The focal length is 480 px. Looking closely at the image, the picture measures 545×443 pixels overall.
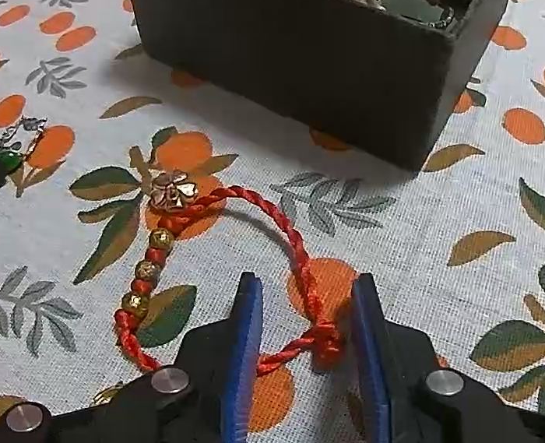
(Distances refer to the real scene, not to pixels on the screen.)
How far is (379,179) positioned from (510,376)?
7.5 cm

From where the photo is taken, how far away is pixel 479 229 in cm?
14.2

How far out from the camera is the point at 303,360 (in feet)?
0.404

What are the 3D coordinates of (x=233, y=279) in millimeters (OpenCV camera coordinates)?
(-11, 17, 138)

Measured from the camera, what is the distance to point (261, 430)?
0.372 ft

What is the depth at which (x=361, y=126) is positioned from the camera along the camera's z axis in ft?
0.501

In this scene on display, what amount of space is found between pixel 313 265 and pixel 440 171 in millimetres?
56

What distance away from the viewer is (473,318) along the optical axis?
12.6cm

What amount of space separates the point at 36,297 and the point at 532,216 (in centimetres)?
16.2

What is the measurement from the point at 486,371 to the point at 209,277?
8.2cm

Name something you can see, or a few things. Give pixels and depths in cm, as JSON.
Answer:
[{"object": "black square cardboard box", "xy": [325, 37], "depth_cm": 13.2}]

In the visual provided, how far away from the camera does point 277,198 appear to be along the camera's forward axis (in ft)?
0.500

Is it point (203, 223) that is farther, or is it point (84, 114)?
point (84, 114)

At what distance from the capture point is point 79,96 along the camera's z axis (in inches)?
7.35

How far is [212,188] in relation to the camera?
0.156m

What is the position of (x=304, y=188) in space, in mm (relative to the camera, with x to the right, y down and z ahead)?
(10, -11, 154)

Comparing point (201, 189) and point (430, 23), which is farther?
point (430, 23)
